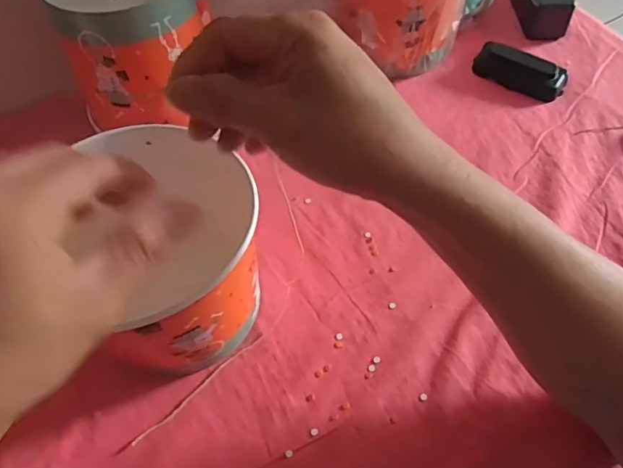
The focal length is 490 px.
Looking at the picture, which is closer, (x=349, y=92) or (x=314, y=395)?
(x=349, y=92)

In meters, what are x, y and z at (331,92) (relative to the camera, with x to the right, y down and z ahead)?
(0.010, -0.067, 0.230)

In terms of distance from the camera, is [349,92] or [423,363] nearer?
[349,92]

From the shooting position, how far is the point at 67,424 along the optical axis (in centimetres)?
40.0

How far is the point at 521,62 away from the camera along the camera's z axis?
564mm

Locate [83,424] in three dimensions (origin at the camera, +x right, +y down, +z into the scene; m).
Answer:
(-0.173, 0.146, 0.400)

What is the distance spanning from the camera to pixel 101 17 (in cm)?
43.7

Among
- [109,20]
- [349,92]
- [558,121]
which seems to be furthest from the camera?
[558,121]

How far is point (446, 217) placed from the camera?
0.25 m

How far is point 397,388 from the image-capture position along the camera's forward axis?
1.282 feet

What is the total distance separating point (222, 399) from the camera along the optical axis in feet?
1.31

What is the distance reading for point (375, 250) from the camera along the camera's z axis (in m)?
0.46

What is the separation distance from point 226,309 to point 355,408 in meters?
0.13

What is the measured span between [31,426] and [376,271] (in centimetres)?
29.9

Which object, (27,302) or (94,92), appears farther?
(94,92)

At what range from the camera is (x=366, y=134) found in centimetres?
23.3

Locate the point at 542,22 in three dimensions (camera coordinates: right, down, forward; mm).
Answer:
(301, -275, 608)

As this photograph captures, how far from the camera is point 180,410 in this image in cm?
39.8

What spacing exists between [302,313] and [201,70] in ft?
0.78

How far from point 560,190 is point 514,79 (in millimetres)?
167

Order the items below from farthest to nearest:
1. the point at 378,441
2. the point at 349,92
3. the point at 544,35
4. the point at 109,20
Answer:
the point at 544,35
the point at 109,20
the point at 378,441
the point at 349,92

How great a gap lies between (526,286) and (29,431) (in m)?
0.38

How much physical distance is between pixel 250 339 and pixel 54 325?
0.766 ft
